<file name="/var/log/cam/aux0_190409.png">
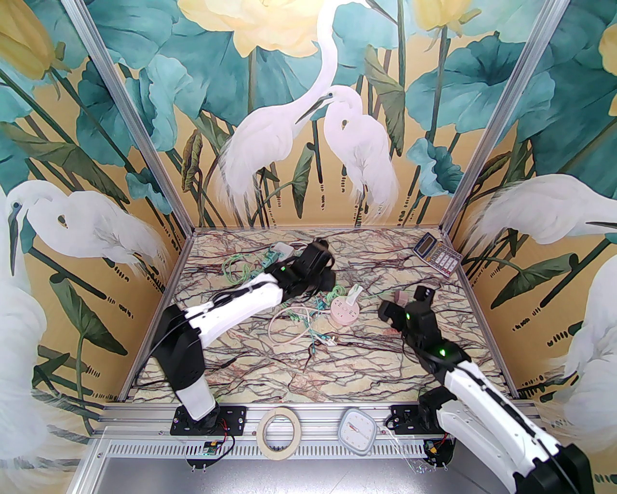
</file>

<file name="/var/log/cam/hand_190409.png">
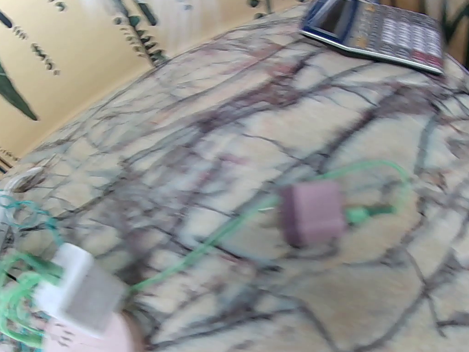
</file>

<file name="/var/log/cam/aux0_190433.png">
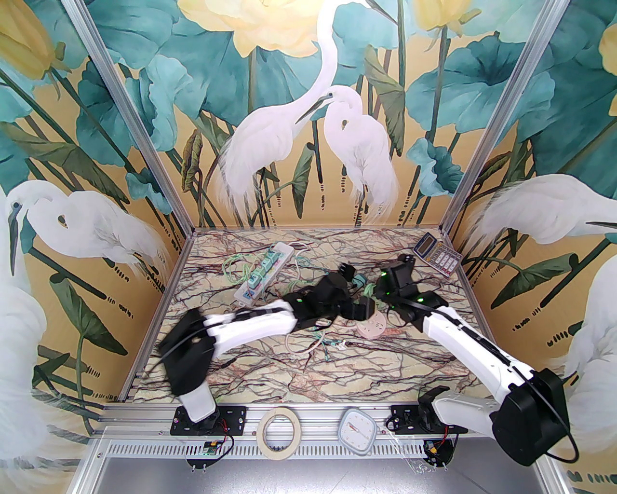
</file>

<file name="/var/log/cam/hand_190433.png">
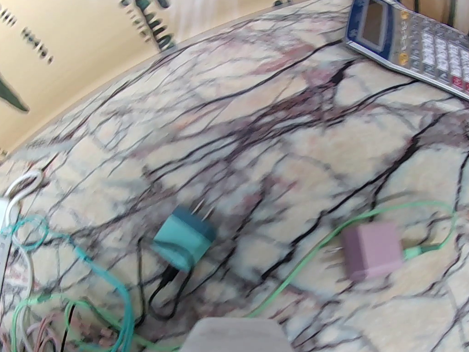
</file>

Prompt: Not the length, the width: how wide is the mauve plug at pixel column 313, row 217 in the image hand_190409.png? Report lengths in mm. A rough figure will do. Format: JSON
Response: {"answer_mm": 47}

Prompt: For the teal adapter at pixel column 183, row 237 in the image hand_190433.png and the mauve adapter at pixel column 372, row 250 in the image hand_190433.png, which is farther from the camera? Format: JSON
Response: {"answer": "teal adapter"}

